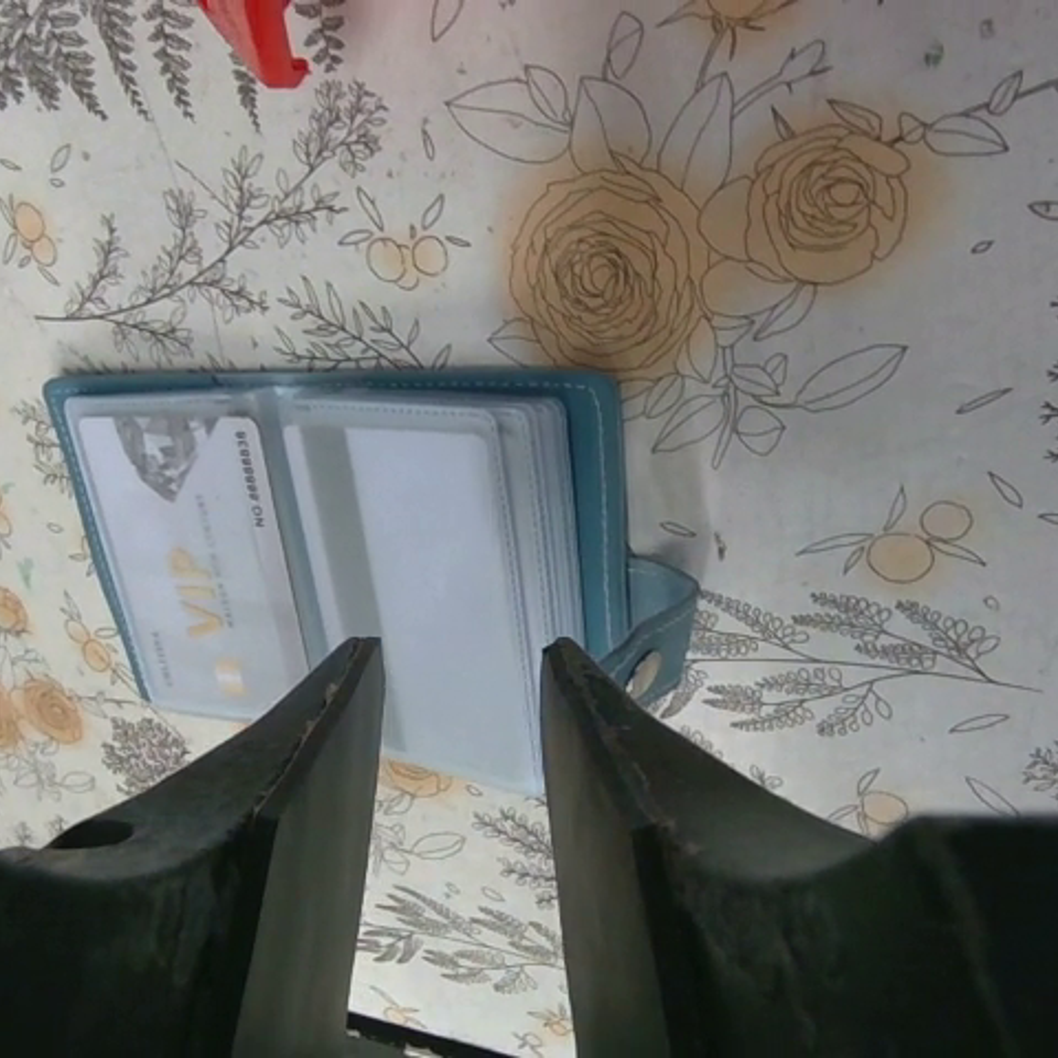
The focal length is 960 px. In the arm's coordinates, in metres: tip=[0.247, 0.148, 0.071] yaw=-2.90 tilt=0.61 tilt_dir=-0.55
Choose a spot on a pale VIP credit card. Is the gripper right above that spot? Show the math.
Pale VIP credit card: at (170, 461)
Spot straight below the gripper: (590, 511)
Error right in the picture ~ -0.107 m
Error up in the picture ~ -0.004 m
Picture right, in the arm's axes = (cos(yaw), sin(yaw)) = (cos(-2.90), sin(-2.90)) = (-0.971, -0.239)
Picture up, in the arm's axes = (-sin(yaw), cos(yaw)) = (0.239, -0.971)
Move = error right * picture right + error up * picture up = -0.107 * (-0.971, -0.239) + (-0.004) * (0.239, -0.971) = (0.103, 0.029) m
Goal = tip + move = (0.247, 0.148) + (0.103, 0.029) = (0.350, 0.177) m
Length of the move = sqrt(0.103**2 + 0.029**2) = 0.107 m
Lined up (within 0.02 m)? 0.107 >= 0.02, so no
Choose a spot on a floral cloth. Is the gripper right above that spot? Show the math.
Floral cloth: at (957, 247)
Spot straight below the gripper: (590, 511)
Error right in the picture ~ 0.059 m
Error up in the picture ~ 0.056 m
Picture right, in the arm's axes = (cos(yaw), sin(yaw)) = (cos(-2.90), sin(-2.90)) = (-0.971, -0.239)
Picture up, in the arm's axes = (-sin(yaw), cos(yaw)) = (0.239, -0.971)
Move = error right * picture right + error up * picture up = 0.059 * (-0.971, -0.239) + 0.056 * (0.239, -0.971) = (-0.044, -0.068) m
Goal = tip + move = (0.247, 0.148) + (-0.044, -0.068) = (0.203, 0.080) m
Length of the move = sqrt((-0.044)**2 + (-0.068)**2) = 0.081 m
Lined up (within 0.02 m)? 0.081 >= 0.02, so no
